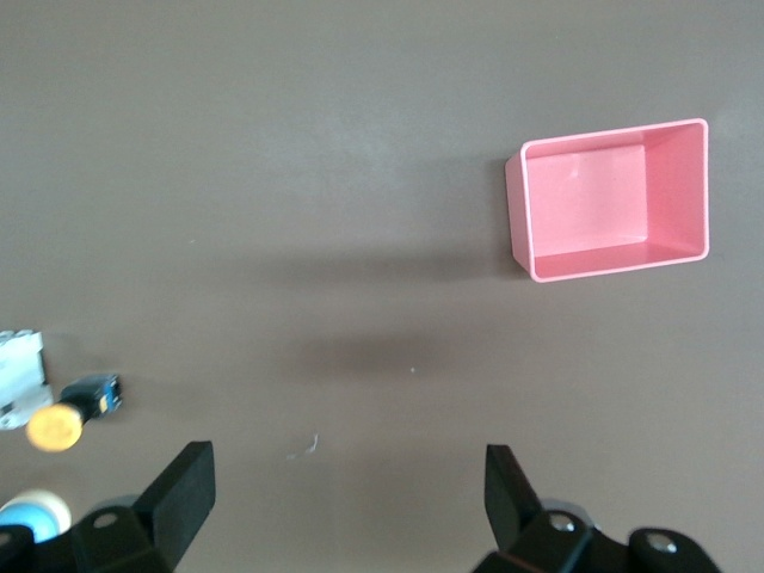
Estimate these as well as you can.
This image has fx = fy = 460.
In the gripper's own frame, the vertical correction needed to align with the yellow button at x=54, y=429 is 0.08 m down.
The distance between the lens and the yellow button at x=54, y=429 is 0.37 m.
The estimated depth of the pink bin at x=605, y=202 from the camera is 0.42 m.
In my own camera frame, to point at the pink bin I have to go up.
